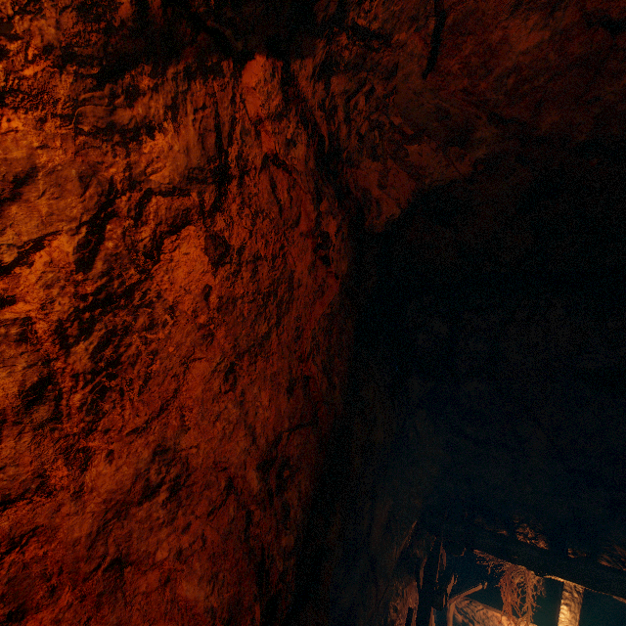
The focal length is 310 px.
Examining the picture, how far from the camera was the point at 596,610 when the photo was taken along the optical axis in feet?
19.4

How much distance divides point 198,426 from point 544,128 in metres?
3.60

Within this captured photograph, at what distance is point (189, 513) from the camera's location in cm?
151

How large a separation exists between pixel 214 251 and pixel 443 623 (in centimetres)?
909

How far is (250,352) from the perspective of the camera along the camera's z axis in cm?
201

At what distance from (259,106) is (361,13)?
43.7 inches

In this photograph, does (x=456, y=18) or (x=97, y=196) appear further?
(x=456, y=18)

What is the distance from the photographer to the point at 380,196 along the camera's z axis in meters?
3.17

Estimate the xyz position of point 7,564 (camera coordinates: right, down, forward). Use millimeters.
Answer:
(-1031, 849, 1056)

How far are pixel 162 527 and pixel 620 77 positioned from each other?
13.7 ft

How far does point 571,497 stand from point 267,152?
6885 mm

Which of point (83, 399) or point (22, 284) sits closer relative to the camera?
point (22, 284)

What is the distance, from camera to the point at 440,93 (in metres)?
2.75

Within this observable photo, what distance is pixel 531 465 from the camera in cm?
523

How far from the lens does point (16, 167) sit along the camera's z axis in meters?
1.14

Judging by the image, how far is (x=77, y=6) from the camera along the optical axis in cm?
115

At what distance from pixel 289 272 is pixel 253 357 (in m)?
0.68

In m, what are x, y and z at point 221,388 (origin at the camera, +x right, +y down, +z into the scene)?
(-0.54, 0.45, 1.84)

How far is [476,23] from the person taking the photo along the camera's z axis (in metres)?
2.35

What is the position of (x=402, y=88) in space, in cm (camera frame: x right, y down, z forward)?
(81, -203, 283)

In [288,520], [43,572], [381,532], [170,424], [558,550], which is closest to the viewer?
[43,572]

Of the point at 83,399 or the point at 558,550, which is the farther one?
the point at 558,550

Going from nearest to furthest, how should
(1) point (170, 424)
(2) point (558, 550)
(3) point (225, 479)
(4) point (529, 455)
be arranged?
(1) point (170, 424), (3) point (225, 479), (4) point (529, 455), (2) point (558, 550)
